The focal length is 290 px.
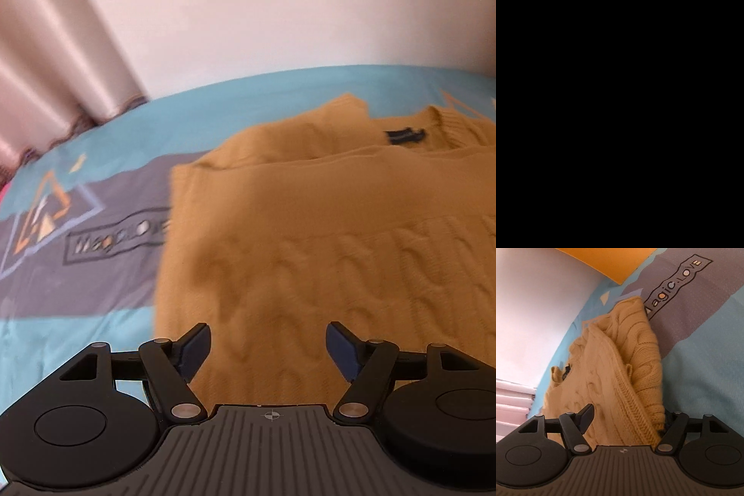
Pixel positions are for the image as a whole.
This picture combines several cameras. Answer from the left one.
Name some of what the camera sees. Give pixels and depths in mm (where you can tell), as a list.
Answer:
- mustard-yellow cable-knit sweater [353, 237]
- small dark neck label [404, 134]: 261 mm
- pale wall [277, 41]: 297 mm

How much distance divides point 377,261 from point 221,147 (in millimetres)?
198

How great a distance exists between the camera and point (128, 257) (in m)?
0.279

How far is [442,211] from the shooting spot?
0.202 metres

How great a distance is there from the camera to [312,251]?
0.702 ft

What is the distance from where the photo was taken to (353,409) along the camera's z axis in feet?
0.193

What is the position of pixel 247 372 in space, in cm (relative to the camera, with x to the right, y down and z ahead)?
(-0.2, 9.0, 19.4)

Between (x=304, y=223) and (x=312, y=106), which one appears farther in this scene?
(x=312, y=106)

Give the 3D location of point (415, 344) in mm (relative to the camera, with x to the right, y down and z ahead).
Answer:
(118, 68, 171)

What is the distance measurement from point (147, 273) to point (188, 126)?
0.605 feet

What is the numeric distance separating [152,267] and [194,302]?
3.06 inches

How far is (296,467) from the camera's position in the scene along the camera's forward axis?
4.2 centimetres

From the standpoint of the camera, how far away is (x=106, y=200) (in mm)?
318

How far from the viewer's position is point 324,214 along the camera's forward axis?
224 mm

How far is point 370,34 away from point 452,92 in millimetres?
140

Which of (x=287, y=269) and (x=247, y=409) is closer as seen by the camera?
(x=247, y=409)

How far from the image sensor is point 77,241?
0.306m

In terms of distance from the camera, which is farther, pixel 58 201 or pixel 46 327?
pixel 58 201
